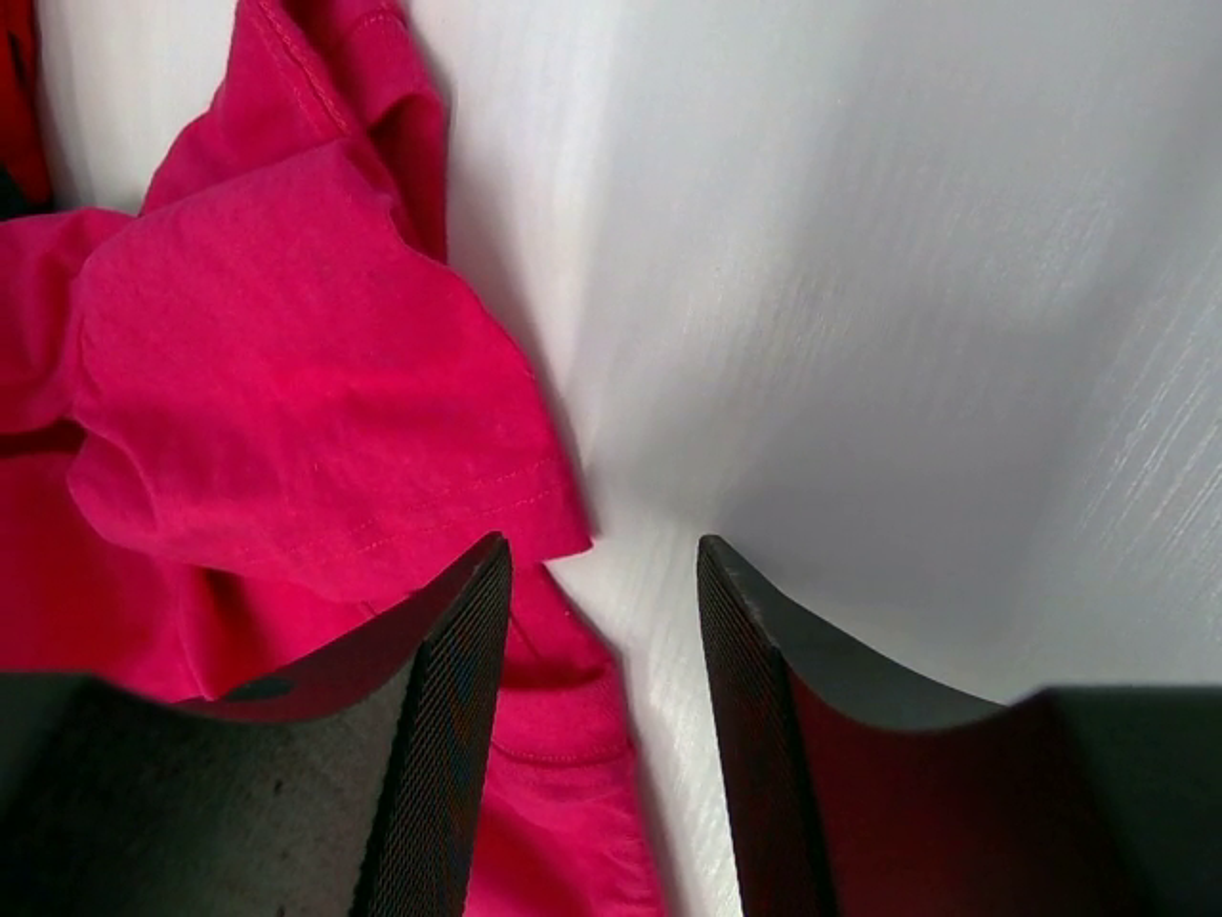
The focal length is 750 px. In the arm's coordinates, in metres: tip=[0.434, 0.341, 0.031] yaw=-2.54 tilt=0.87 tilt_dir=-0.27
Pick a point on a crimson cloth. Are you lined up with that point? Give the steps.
Crimson cloth: pixel (270, 415)
Going straight down, the gripper lands at: (635, 531)
Error right in the image ≈ -0.113 m
Error up in the image ≈ 0.013 m
Image right, in the arm's axes = (cos(yaw), sin(yaw)) = (cos(-2.54), sin(-2.54)) = (-0.824, -0.566)
Image up, in the arm's axes = (-sin(yaw), cos(yaw)) = (0.566, -0.824)
Move = error right * image right + error up * image up = -0.113 * (-0.824, -0.566) + 0.013 * (0.566, -0.824) = (0.100, 0.053) m
New position = tip + move = (0.434, 0.341) + (0.100, 0.053) = (0.534, 0.394) m
Distance to move = sqrt(0.100^2 + 0.053^2) = 0.113 m
Lined up (within 0.02 m)? 0.113 >= 0.02, so no
